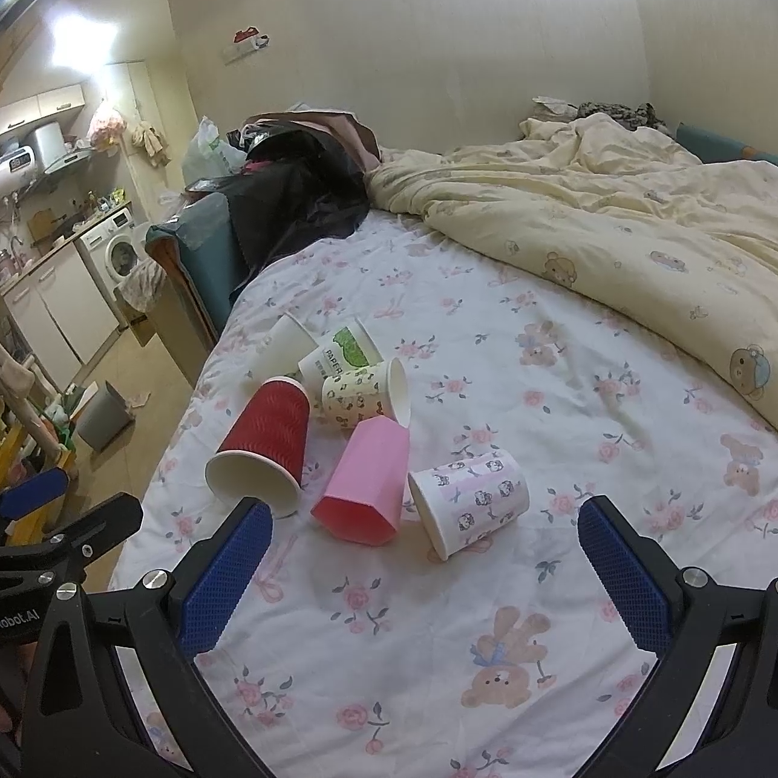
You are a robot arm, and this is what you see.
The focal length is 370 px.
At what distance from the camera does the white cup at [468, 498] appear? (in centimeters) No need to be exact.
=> 24 cm.
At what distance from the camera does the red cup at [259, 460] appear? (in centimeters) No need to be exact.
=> 27 cm.
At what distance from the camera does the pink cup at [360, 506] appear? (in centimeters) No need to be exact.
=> 25 cm.
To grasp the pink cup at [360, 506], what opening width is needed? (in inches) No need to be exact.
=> 2 in.
